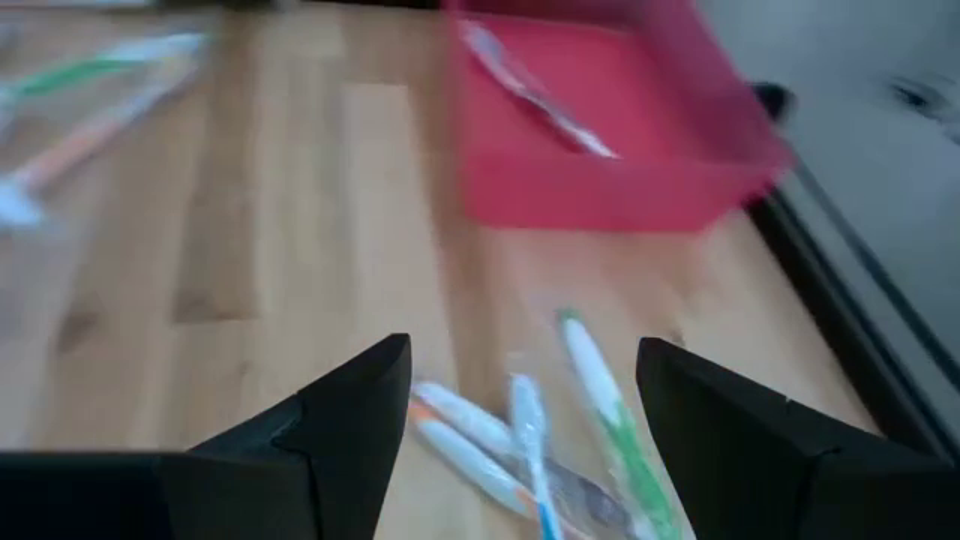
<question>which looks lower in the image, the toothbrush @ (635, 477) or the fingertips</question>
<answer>the toothbrush @ (635, 477)</answer>
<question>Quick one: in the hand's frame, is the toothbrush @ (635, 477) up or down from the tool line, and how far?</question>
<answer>10.7 centimeters down</answer>
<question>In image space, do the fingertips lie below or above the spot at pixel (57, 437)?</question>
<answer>above</answer>
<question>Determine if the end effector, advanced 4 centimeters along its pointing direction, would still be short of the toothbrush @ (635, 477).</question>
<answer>yes</answer>
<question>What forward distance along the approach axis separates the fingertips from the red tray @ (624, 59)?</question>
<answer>36.7 centimeters</answer>
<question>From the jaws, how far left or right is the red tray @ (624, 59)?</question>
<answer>11.5 centimeters right</answer>
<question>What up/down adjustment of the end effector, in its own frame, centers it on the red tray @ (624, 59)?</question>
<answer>8.1 centimeters up</answer>
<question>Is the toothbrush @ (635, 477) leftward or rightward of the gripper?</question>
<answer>right</answer>
